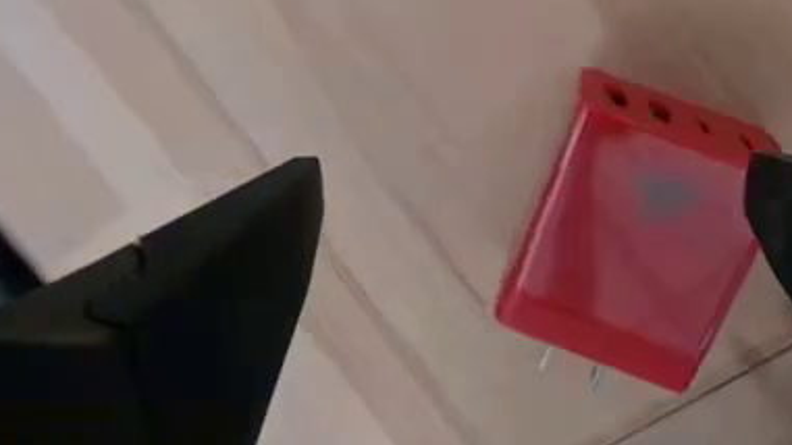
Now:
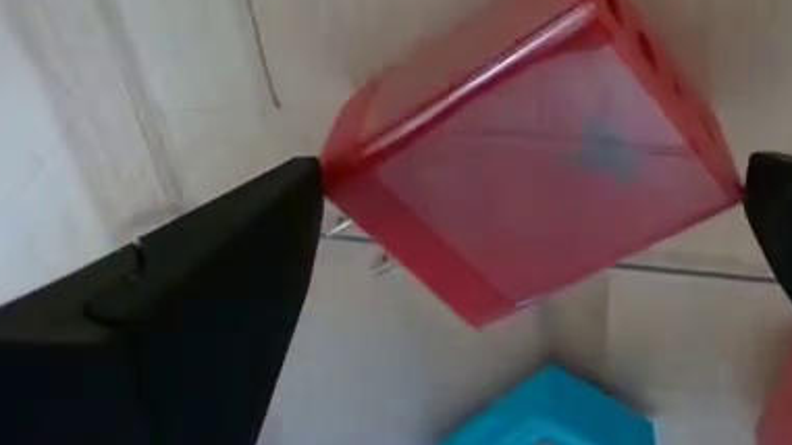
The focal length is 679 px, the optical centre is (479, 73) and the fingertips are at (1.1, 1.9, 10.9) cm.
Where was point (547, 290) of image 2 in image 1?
[713, 326]
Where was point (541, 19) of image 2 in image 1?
[571, 129]
